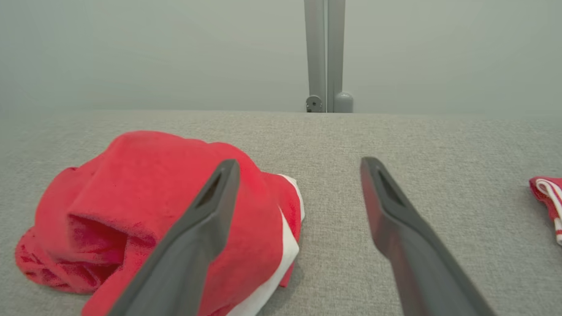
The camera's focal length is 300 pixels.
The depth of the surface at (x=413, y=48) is 565 mm.
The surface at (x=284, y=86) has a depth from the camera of 667 mm.
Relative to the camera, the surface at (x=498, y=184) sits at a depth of 255 mm.
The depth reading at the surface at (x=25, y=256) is 202 mm.
